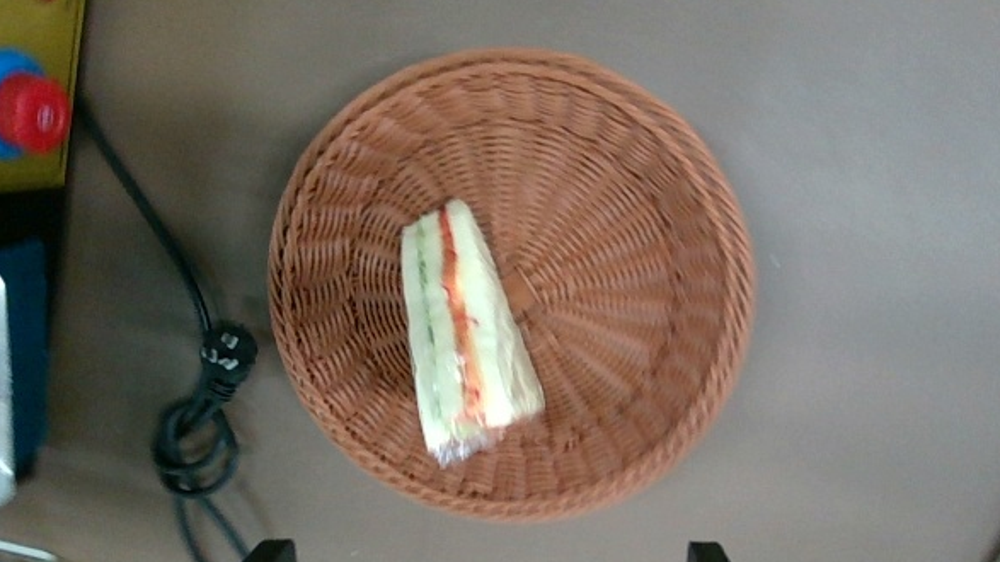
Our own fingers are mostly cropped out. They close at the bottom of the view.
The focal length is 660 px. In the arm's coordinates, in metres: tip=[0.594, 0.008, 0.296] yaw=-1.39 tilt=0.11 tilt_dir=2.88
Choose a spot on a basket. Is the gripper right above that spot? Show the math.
Basket: at (680, 261)
Where the gripper would land: (545, 305)
Gap right in the image ≈ 0.087 m
Gap up in the image ≈ 0.030 m
Image right, in the arm's axes = (cos(yaw), sin(yaw)) = (cos(-1.39), sin(-1.39)) = (0.180, -0.984)
Image up, in the arm's axes = (-sin(yaw), cos(yaw)) = (0.984, 0.180)
Move = gap right · image right + gap up · image up = 0.087 · (0.180, -0.984) + 0.030 · (0.984, 0.180) = (0.045, -0.080) m
New position = tip + move = (0.594, 0.008) + (0.045, -0.080) = (0.639, -0.072) m
Distance to move = √(0.045² + (-0.080)²) = 0.092 m
Lined up (within 0.02 m)? 0.092 ≥ 0.02, so no
